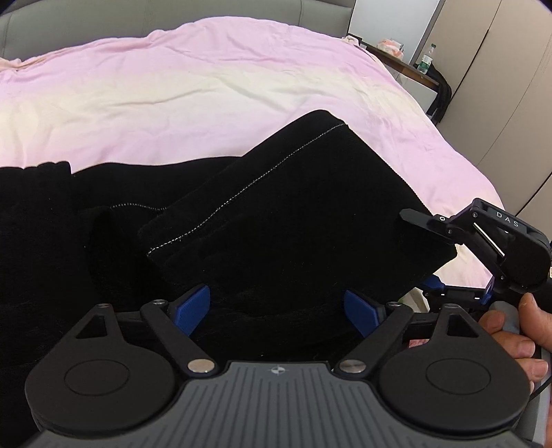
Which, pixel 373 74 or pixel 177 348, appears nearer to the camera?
pixel 177 348

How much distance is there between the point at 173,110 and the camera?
32.7cm

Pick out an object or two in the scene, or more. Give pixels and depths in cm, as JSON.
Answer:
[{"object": "bedside table", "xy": [407, 65], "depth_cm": 100.6}, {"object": "pink bedspread", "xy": [207, 86], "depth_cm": 39.4}, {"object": "bottle", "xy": [425, 60], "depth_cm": 112.1}]

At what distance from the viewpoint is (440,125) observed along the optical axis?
141.8 centimetres

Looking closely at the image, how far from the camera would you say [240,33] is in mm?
565

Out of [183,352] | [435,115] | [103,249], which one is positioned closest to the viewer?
[183,352]

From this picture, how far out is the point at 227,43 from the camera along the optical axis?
54.1 cm

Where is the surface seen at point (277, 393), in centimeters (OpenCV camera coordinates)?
(0.0, 3.8, 5.1)

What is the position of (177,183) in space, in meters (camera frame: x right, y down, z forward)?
(-0.094, -0.043, 0.229)

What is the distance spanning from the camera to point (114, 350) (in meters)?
0.059

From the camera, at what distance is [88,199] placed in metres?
0.183

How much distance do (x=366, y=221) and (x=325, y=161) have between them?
0.204 feet

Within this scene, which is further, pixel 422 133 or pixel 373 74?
pixel 373 74

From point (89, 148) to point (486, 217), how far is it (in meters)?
0.393

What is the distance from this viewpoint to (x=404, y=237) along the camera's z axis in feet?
0.637

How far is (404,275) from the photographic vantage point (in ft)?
0.609

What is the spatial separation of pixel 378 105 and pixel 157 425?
0.627 meters

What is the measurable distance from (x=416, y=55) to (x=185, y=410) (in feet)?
6.804
